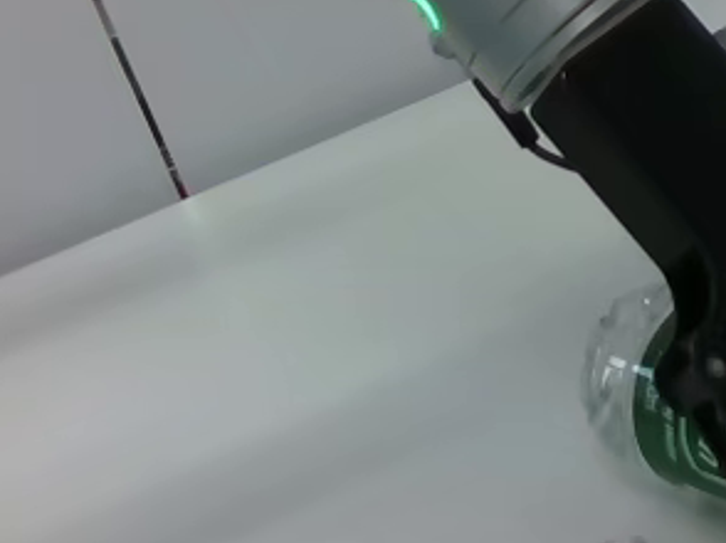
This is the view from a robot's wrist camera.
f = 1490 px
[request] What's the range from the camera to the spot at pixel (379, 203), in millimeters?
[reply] 756
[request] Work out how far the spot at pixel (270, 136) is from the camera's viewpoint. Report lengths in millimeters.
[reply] 883
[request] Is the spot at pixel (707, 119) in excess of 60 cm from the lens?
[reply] no
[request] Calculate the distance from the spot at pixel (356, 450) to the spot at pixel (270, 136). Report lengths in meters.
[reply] 0.373
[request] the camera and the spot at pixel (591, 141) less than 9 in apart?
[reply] no
